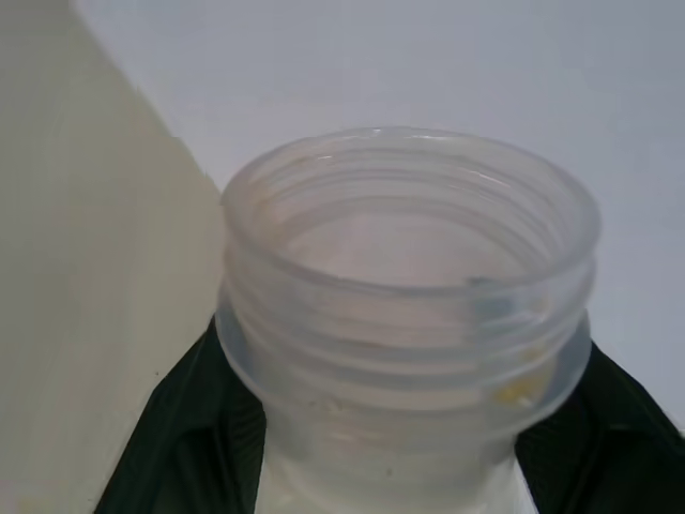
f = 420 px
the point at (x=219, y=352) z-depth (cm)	7.3
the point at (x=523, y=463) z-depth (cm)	7.0
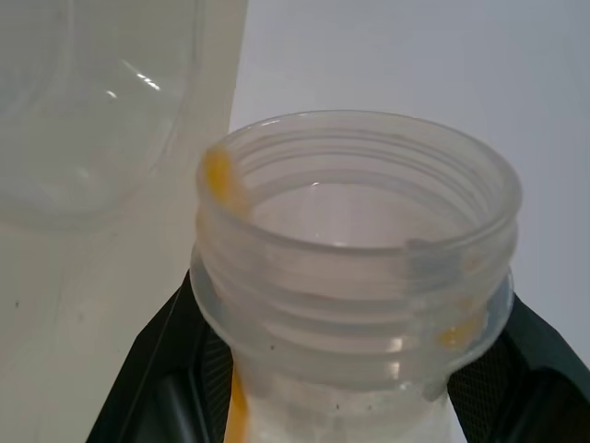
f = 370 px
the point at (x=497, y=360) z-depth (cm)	6.7
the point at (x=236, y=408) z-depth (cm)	8.1
